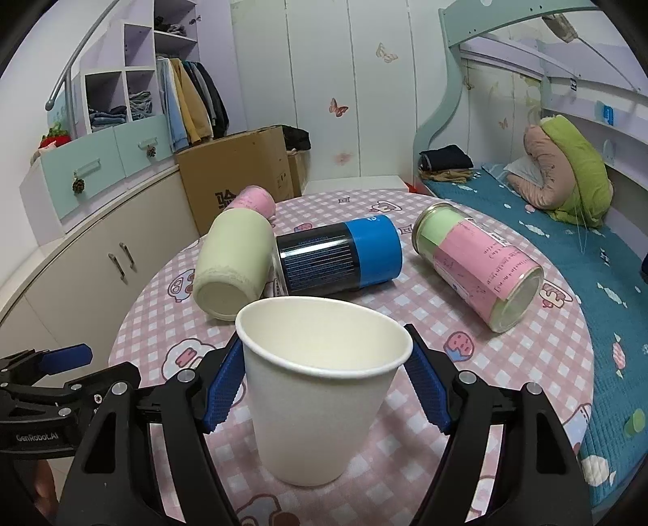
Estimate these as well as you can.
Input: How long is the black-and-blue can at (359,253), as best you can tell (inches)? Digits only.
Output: 4.4
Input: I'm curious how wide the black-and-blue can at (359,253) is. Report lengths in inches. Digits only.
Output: 2.3
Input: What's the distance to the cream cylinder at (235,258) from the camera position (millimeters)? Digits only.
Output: 205
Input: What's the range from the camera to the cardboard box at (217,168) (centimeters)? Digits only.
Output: 94.1
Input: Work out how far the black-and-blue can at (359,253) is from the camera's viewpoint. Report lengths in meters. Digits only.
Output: 0.210
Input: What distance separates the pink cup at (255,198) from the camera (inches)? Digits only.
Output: 14.5
